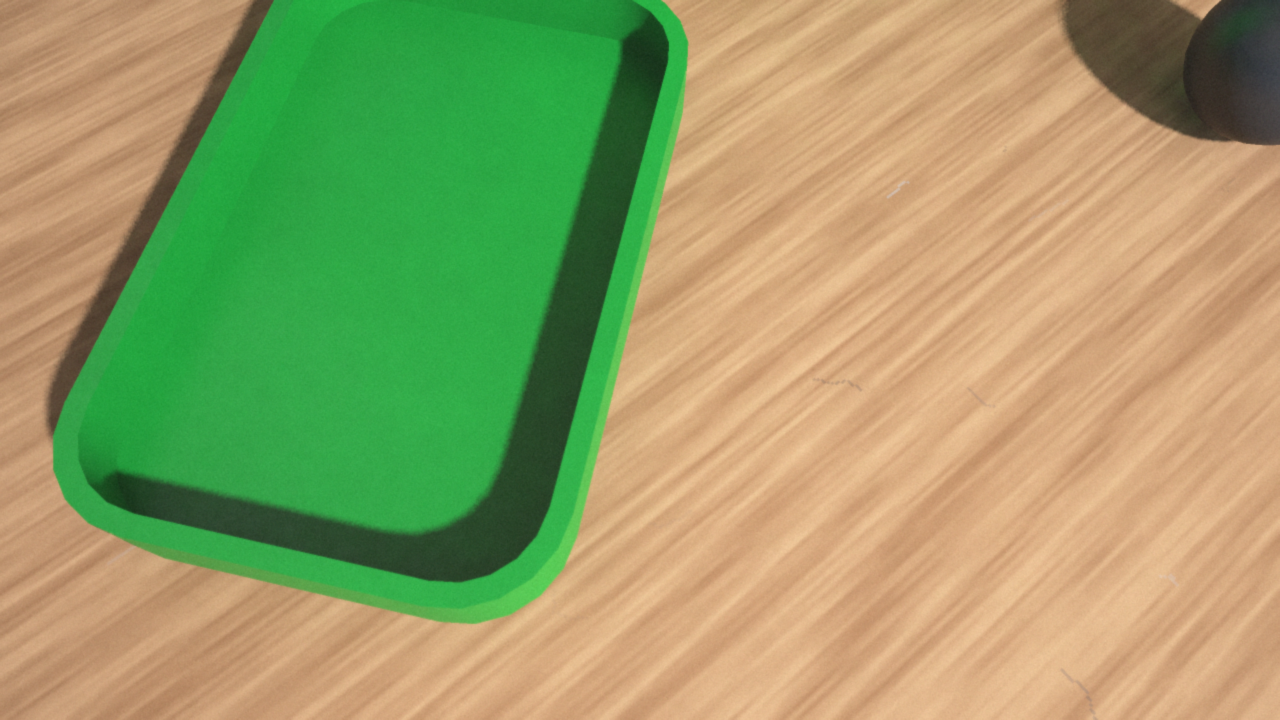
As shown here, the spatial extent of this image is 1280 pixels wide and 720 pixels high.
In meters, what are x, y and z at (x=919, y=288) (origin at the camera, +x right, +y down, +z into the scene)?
(0.070, -0.018, 0.229)

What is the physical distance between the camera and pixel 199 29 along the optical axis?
259mm

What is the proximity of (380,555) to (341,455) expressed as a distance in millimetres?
25

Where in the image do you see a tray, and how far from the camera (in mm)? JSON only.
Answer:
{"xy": [388, 303], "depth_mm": 221}

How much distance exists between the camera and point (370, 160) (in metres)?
0.238

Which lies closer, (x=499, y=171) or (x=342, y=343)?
(x=342, y=343)

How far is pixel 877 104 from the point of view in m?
0.253

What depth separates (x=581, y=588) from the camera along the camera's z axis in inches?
7.73

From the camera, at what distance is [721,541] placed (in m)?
0.201

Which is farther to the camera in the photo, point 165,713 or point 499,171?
point 499,171

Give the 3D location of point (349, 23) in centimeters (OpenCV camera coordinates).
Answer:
(-8.2, -9.5, 25.7)

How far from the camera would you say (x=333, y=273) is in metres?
0.224

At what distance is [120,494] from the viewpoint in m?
0.198

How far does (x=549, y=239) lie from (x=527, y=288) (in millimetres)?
15

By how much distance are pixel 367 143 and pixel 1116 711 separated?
0.220 m

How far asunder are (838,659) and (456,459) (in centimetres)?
9.3

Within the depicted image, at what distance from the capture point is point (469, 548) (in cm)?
19.6
